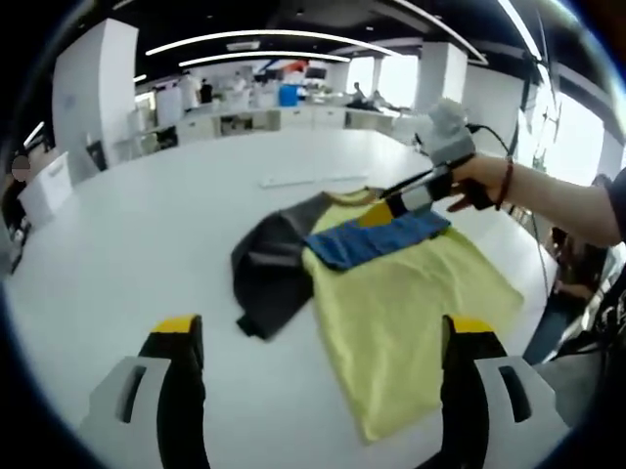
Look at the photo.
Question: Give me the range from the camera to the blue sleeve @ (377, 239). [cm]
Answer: 34.5 cm

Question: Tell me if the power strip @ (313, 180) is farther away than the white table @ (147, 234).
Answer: yep

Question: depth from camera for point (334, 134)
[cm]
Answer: 94.2 cm

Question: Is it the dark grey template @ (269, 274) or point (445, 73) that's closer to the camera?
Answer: the dark grey template @ (269, 274)

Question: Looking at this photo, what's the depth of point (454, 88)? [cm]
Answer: 288.9 cm

